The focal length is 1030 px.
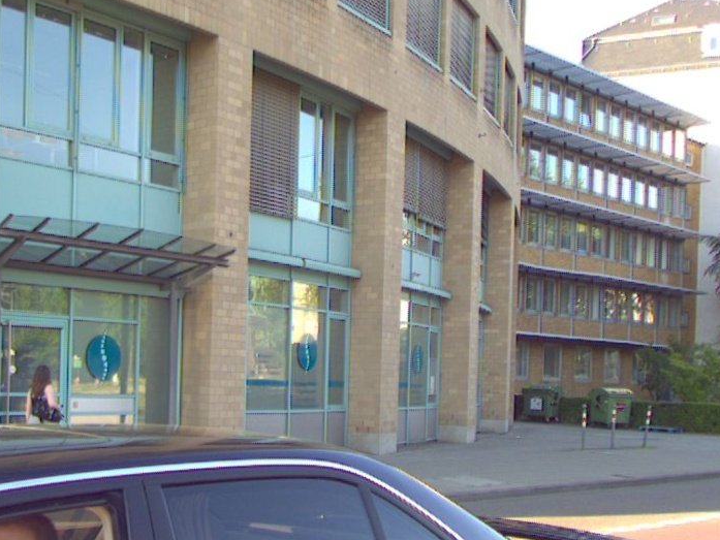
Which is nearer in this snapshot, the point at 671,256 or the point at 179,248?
the point at 179,248

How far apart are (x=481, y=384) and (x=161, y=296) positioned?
16.4 m

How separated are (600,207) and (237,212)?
39748mm

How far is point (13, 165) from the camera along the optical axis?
47.1ft

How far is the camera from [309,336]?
20011 mm

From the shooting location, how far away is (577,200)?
5253cm

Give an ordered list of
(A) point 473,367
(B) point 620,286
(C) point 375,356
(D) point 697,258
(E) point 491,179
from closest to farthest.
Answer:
(C) point 375,356 → (A) point 473,367 → (E) point 491,179 → (B) point 620,286 → (D) point 697,258

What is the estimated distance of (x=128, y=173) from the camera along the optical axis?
1840 cm

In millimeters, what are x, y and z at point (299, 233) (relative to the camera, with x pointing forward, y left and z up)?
(19792, 1203, 659)

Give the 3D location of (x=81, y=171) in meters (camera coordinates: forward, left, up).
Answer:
(15.30, 4.22, 1.45)

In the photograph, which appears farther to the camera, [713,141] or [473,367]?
[713,141]

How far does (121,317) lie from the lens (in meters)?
15.7

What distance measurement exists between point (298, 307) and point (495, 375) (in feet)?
43.1

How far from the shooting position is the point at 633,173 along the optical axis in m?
59.1

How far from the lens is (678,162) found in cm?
5955

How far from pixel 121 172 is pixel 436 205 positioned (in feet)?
31.1

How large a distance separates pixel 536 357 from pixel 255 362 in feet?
112

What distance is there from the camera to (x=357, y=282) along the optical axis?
2149 centimetres

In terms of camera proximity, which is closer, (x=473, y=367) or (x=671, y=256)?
(x=473, y=367)

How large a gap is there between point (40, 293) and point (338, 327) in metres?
7.45

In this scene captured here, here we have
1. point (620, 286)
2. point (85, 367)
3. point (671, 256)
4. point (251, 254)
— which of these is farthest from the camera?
point (671, 256)

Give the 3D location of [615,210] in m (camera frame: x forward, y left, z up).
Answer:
(55.24, -12.50, 2.72)

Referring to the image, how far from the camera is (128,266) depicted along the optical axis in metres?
15.8
